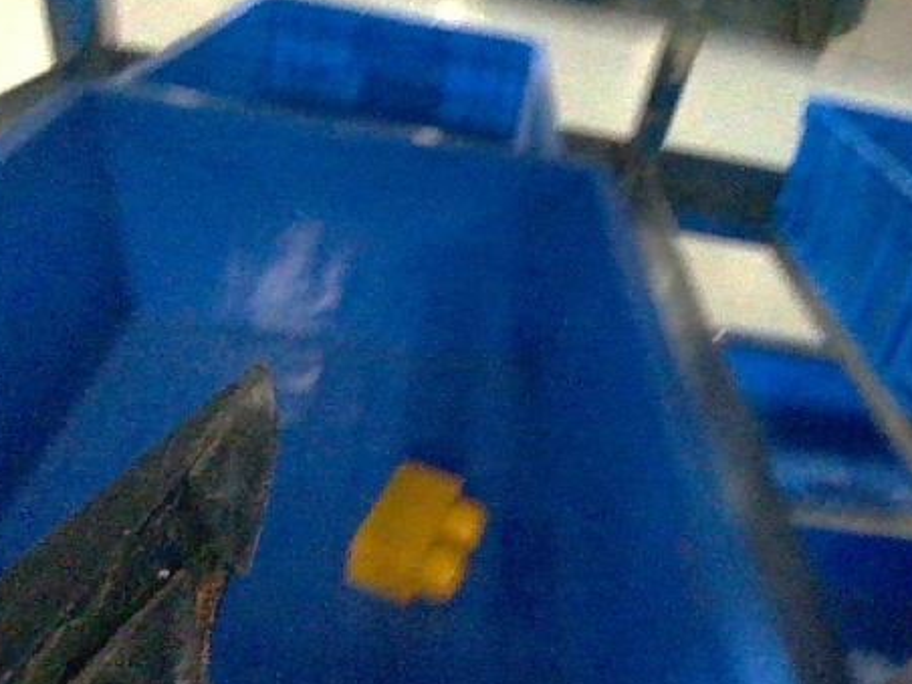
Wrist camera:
> check: width of the orange-yellow block at x=414, y=533 < 10 cm? (Y/N)
Y.
